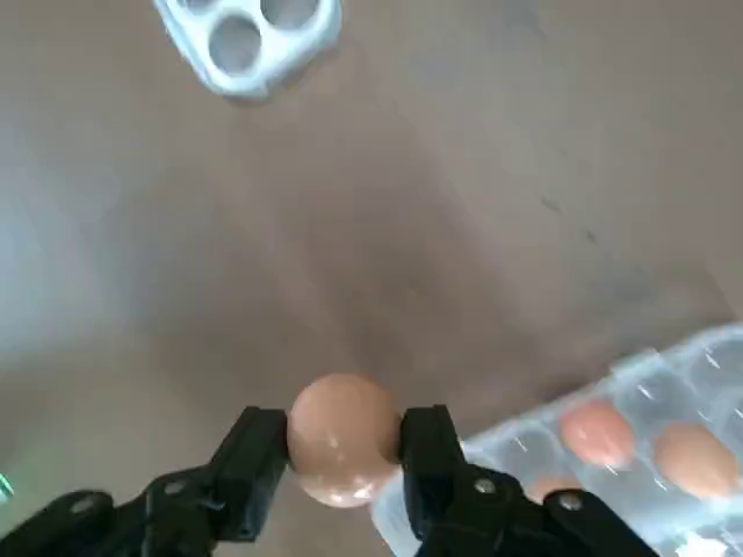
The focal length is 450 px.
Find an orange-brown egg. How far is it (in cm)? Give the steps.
Position in the image: (594, 429)
Opposite edges: (578, 455), (621, 416)
Size in pixels = √((621 − 578)² + (455 − 416)²) = 58 px
True size ≈ 3.9 cm
Depth = focal length × true size ÷ size in pixels = 450 × 3.9 ÷ 58 = 30.3 cm
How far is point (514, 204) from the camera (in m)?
0.312
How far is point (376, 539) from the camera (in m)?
0.397
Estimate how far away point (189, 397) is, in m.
0.396
